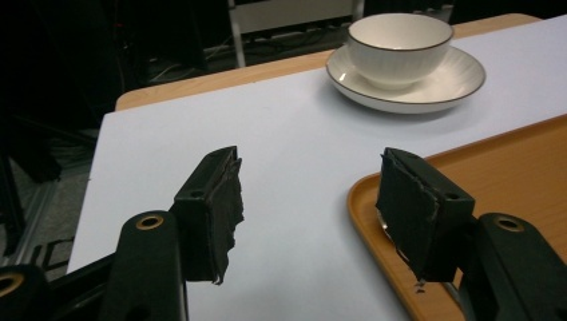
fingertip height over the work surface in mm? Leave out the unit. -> 113
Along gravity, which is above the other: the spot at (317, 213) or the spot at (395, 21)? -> spot at (395, 21)
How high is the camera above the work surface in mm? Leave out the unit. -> 196
